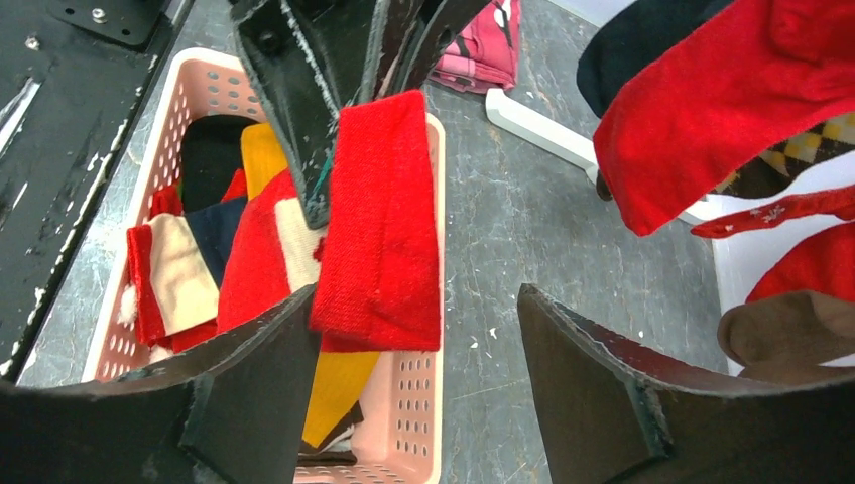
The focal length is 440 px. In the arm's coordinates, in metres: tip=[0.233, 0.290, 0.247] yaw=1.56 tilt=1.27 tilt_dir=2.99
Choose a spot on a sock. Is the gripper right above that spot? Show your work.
Sock: at (690, 113)
Spot straight below the gripper: (420, 292)
Gap right in the picture ≈ 0.135 m
Gap up in the picture ≈ 0.098 m
Picture right, in the arm's axes = (cos(yaw), sin(yaw)) = (cos(1.56), sin(1.56)) = (0.011, 1.000)
Picture up, in the arm's axes = (-sin(yaw), cos(yaw)) = (-1.000, 0.011)
Move = gap right · picture right + gap up · picture up = 0.135 · (0.011, 1.000) + 0.098 · (-1.000, 0.011) = (-0.097, 0.136) m
New position = tip + move = (0.233, 0.290) + (-0.097, 0.136) = (0.136, 0.426) m
Distance to move = √((-0.097)² + 0.136²) = 0.167 m
Lined up (within 0.02 m)? 0.167 ≥ 0.02, so no
